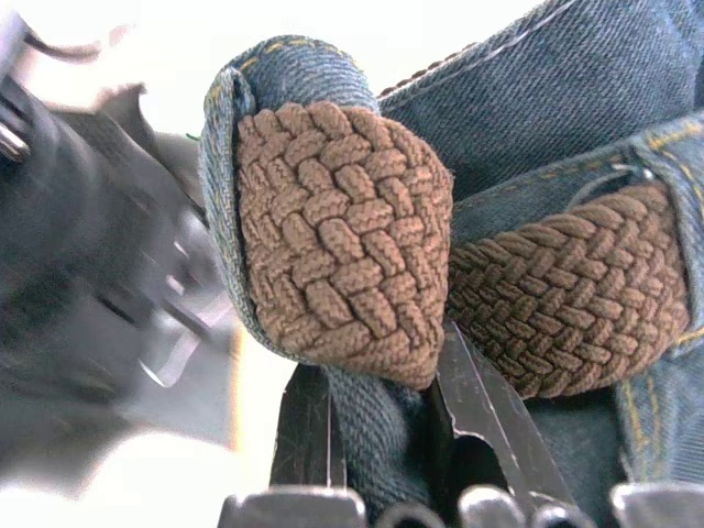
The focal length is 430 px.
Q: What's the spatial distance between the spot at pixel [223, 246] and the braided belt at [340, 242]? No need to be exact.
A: 19mm.
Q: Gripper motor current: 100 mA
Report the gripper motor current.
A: The gripper motor current is 100 mA.
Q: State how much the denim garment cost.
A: I can't tell the garment's price from the photo.
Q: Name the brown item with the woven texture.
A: A braided belt
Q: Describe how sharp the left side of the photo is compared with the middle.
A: The left side is blurry, while the middle is much sharper.
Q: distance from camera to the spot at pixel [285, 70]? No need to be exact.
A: 68mm.
